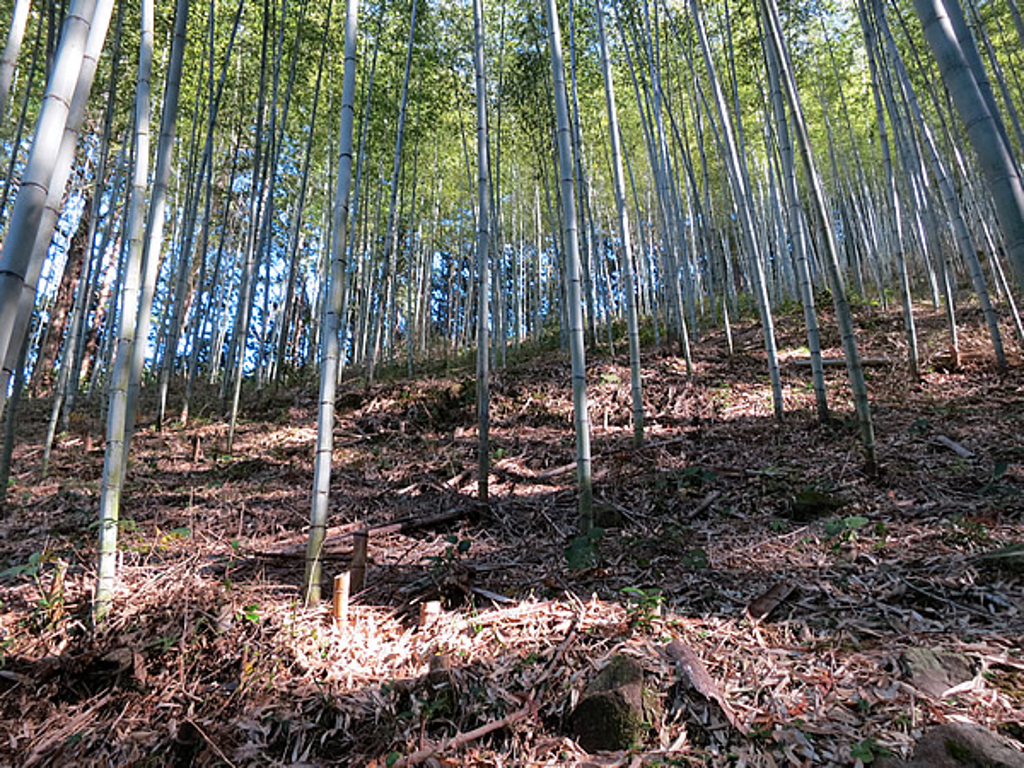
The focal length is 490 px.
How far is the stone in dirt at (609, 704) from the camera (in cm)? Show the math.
Opposite edges: (617, 655), (617, 751)
True size ~ 27.6 cm
Size in pixels = 751 - 655 = 96 px
Depth = focal length * true size / size in pixels = 490 * 27.6 / 96 = 140.9 cm
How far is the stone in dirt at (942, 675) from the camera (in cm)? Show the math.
Opposite edges: (899, 661), (976, 677)
True size ~ 22.8 cm
Size in pixels = sqrt((976 - 899)**2 + (677 - 661)**2) = 79 px
Depth = focal length * true size / size in pixels = 490 * 22.8 / 79 = 141.4 cm
